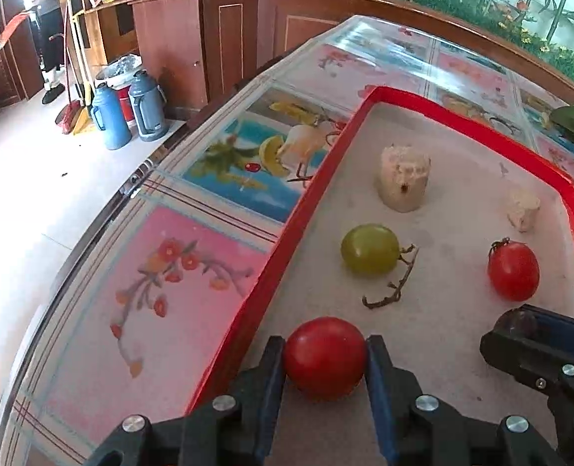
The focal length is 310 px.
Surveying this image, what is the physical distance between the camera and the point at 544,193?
0.19 m

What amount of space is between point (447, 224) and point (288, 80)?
184 millimetres

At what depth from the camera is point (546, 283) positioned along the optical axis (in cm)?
14.5

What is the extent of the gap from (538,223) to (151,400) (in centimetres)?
27.3

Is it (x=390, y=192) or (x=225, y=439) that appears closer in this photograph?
(x=225, y=439)

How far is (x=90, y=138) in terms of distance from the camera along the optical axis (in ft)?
4.78

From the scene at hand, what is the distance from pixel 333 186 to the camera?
17.5 centimetres

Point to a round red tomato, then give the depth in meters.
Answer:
[325,358], 0.096 meters

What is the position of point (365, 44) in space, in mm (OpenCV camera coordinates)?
(97, -260, 350)

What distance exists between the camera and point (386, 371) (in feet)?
0.28

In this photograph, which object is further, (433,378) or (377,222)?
(377,222)

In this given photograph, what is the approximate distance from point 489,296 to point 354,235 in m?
0.09

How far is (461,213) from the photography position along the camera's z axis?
0.18 m

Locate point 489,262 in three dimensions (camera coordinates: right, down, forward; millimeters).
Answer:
(109, 14, 139)

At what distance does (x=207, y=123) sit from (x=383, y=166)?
12.5 cm

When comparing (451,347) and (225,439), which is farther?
(451,347)

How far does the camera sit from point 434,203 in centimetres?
17.9

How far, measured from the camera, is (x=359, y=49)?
1.096 ft
